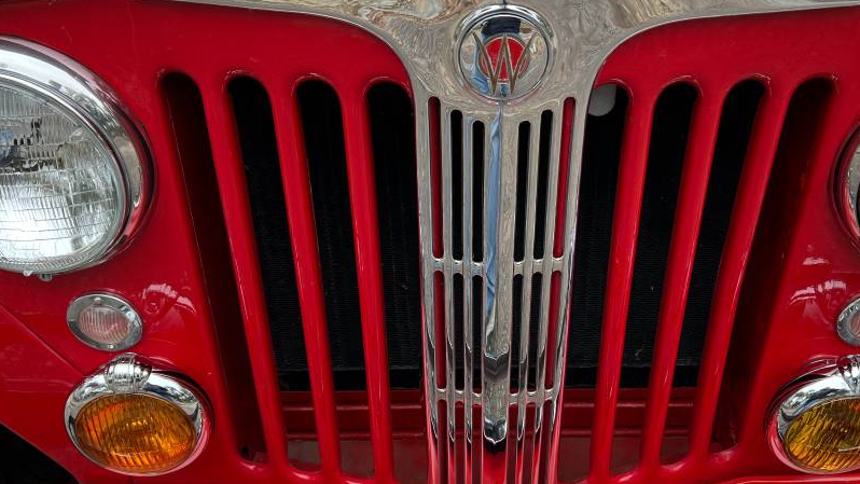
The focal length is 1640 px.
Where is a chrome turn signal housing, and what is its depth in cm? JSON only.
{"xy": [136, 419], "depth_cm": 118.4}
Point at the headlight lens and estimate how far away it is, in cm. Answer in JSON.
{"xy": [13, 155], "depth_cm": 103.1}
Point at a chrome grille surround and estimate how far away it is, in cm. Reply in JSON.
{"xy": [444, 97], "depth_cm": 99.5}
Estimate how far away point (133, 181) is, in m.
1.06
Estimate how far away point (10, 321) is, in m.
1.14
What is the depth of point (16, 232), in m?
1.06
